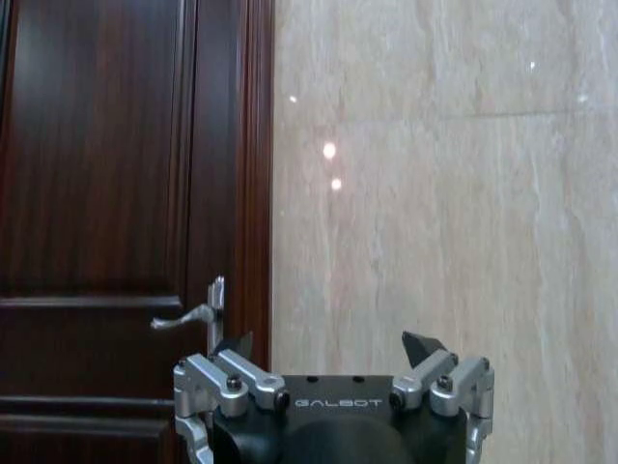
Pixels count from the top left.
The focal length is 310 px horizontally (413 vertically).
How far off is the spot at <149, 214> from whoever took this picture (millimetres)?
644
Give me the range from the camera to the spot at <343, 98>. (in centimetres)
51.0
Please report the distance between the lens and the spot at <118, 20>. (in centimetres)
63.1
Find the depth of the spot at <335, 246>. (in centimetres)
48.5
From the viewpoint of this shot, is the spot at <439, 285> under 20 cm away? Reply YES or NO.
NO
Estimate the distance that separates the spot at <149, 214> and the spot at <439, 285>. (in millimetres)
557
